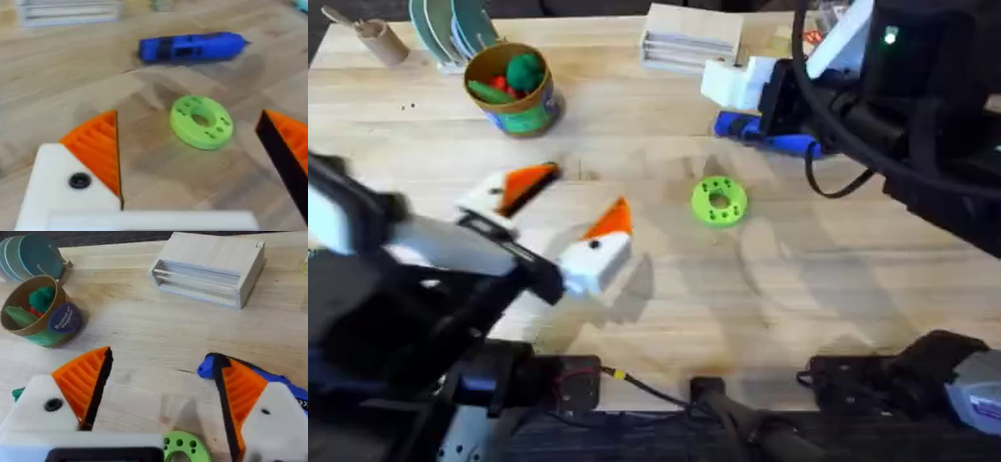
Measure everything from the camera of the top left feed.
Operator: So how far away from us is the flat green disc at 202,121 in this picture? (in centimeters)
Robot: 44.8 cm.
Operator: How much further from the camera does pixel 274,25 appear to be than pixel 41,128? (in centimeters)
Robot: 33.2 cm.
Operator: What's the spatial distance between pixel 136,136 and the flat green disc at 202,121? (in centimeters)
Robot: 10.5 cm.
Operator: Ranking pixel 303,20 and pixel 153,156 by distance from the camera, which comes out farther?
Robot: Pixel 303,20.
